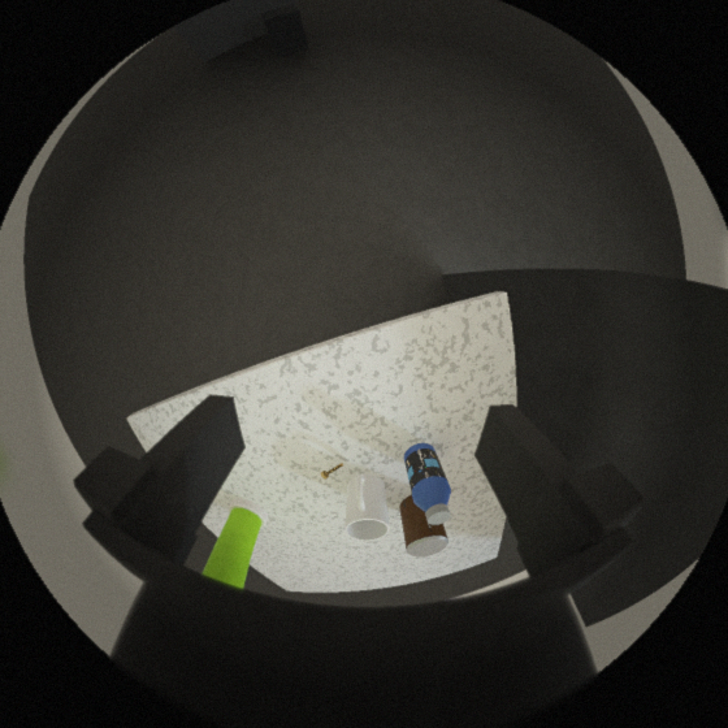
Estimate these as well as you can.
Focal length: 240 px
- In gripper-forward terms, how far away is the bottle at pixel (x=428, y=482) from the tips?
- 14.7 cm
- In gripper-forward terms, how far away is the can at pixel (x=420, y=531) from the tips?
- 14.3 cm
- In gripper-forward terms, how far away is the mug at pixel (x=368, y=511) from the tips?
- 15.0 cm
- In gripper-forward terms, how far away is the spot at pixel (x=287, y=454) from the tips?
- 23.0 cm
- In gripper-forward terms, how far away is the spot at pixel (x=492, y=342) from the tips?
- 24.1 cm
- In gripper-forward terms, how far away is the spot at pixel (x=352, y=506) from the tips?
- 16.5 cm
